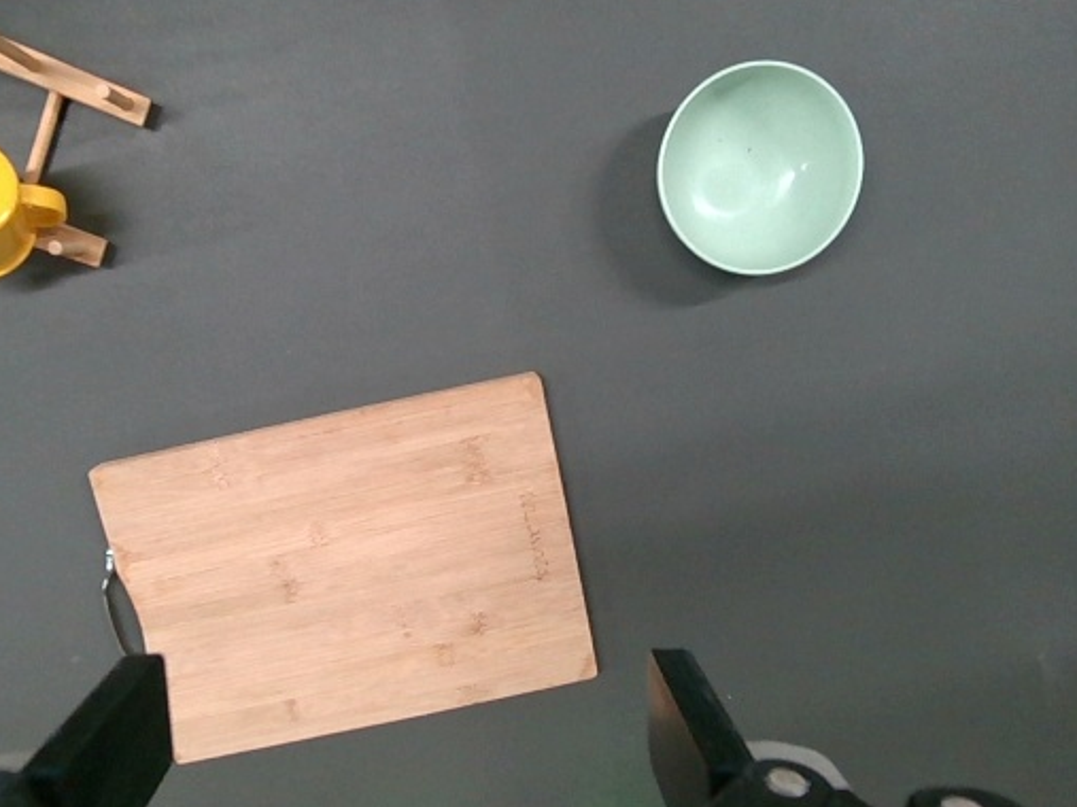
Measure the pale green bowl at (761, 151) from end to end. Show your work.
Real size ≈ 13.2 cm
Endpoints: (685, 243), (835, 93)
Size in the image = √((835 - 685)² + (243 - 93)²) = 212 px
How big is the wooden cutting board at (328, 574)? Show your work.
Real size ≈ 32.4 cm
Endpoints: (139, 614), (567, 524)
Size in the image = √((567 - 139)² + (614 - 524)²) = 437 px
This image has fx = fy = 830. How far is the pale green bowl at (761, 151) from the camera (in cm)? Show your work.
Distance = focal length × real size / size in the image = 830 × 13.2 / 212 = 51.7 cm
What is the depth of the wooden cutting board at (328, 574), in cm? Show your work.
Distance = focal length × real size / size in the image = 830 × 32.4 / 437 = 61.5 cm
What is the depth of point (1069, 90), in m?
0.575
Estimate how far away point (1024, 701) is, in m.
0.650
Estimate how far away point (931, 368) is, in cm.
60.3
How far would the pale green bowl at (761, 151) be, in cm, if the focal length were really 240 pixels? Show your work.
Distance = focal length × real size / size in the image = 240 × 13.2 / 212 = 14.9 cm
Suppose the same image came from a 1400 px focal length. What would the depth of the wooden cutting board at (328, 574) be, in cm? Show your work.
Distance = focal length × real size / size in the image = 1400 × 32.4 / 437 = 103.8 cm
